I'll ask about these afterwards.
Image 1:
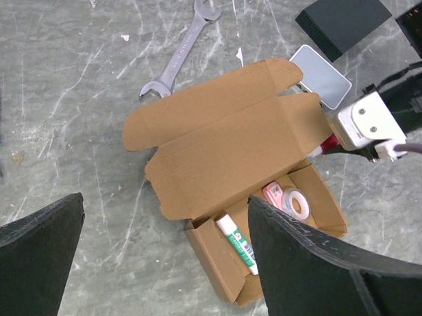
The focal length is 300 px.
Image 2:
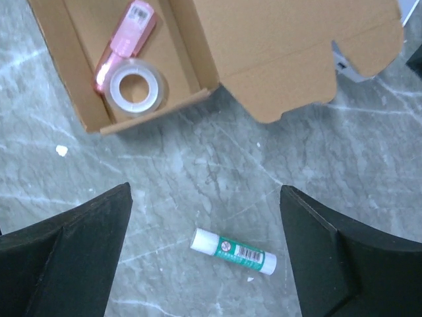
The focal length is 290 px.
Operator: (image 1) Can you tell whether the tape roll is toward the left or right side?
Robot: Right.
